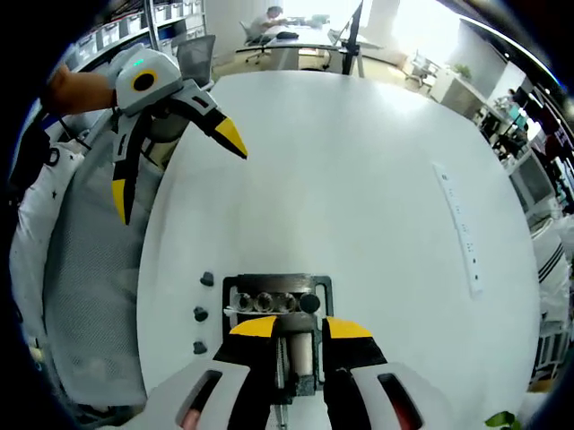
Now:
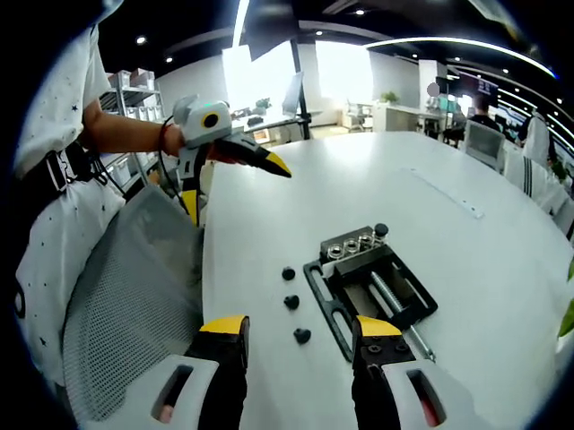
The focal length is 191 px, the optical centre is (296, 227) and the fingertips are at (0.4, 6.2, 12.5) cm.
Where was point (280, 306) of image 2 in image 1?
[191, 311]
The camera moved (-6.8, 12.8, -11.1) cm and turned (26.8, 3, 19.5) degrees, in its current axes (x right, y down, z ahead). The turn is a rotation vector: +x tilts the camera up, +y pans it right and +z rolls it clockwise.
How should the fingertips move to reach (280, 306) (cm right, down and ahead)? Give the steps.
Same point in image 1: (191, 311)
Lens distortion: too large to triangulate
Depth: about 23.1 cm
Right of the camera: about -2.1 cm
Down from the camera: about 10.2 cm
From the fingertips = (right, down, depth) - fingertips = (-2.1, 10.2, 23.1) - (0.4, 6.2, 12.5) = (-2.5, 4.0, 10.6) cm
If I closed now, would that point be between the fingertips? no
